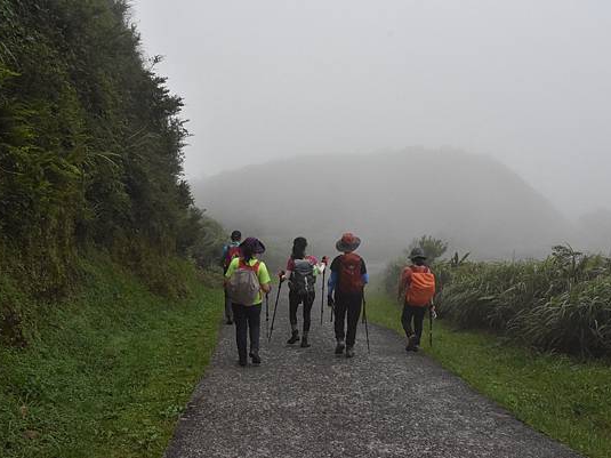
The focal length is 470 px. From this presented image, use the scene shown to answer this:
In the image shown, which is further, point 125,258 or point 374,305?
point 374,305

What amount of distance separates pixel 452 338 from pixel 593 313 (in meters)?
3.29

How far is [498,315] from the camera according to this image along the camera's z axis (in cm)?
1211

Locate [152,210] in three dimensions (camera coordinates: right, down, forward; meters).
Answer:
(-4.28, -0.51, 13.23)

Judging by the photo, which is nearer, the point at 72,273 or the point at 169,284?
the point at 72,273

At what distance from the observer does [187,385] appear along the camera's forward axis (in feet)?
22.1

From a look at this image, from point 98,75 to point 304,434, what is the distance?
9.12 meters

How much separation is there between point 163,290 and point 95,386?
257 inches

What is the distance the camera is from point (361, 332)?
40.5ft

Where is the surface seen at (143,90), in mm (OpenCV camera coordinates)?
(-5269, -4490, 15359)

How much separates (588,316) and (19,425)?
9766 mm

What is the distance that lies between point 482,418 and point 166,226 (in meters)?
11.0

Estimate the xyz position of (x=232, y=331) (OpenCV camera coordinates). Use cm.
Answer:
(-175, 247, 1131)

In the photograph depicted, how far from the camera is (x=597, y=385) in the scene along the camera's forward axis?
7627 millimetres

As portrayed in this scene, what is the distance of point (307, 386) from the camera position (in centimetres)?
711

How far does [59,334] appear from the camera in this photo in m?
6.75

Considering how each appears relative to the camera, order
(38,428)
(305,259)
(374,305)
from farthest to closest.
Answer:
(374,305)
(305,259)
(38,428)

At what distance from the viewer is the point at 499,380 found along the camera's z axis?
8104 mm

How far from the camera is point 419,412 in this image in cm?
621

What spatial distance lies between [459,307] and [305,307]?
19.3 ft

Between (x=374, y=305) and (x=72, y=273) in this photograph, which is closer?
(x=72, y=273)

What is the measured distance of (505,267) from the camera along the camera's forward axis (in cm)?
1332

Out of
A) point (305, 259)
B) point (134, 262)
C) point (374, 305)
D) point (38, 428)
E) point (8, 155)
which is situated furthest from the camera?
point (374, 305)
